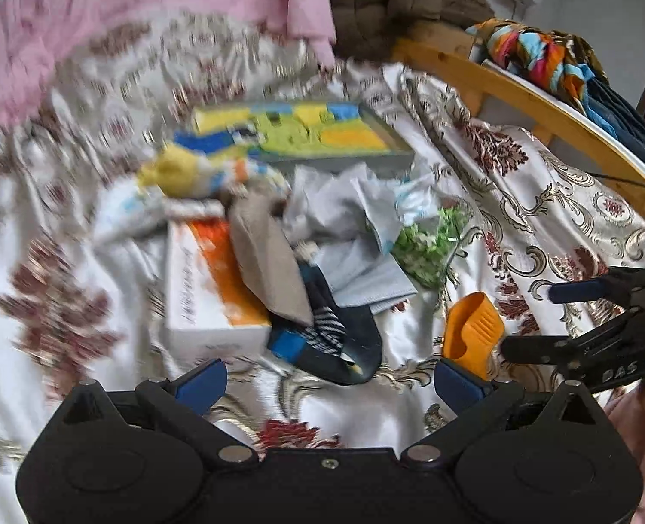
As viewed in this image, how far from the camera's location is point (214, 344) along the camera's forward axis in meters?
0.22

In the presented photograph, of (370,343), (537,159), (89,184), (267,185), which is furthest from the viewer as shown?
(537,159)

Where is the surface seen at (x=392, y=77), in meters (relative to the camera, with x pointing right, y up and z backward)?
(0.156, 0.424, -0.639)

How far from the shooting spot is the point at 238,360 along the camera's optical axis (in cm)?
23.0

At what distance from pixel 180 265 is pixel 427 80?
640 mm

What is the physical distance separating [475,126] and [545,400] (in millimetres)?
575

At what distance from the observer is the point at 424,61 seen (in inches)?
26.75

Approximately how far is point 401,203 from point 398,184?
0.02 meters

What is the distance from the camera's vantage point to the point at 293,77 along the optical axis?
0.64 m

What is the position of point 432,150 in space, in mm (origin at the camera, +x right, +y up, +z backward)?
(184, 191, -503)

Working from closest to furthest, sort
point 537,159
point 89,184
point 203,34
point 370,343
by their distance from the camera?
point 370,343 → point 89,184 → point 537,159 → point 203,34

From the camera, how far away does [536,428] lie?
5.6cm

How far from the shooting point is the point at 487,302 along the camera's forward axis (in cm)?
27.8

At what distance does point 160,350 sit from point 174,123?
47.4 centimetres

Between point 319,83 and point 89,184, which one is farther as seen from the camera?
point 319,83

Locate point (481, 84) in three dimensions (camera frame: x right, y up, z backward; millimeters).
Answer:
(353, 411, -585)

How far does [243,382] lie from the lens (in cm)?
19.5

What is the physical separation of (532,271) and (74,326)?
1.646 feet

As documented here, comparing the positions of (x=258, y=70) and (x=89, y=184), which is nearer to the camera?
(x=89, y=184)

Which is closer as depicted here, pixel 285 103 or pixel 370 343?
pixel 370 343

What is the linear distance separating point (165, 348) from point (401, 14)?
865mm

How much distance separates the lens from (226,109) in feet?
1.83

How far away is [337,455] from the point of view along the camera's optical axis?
58 mm
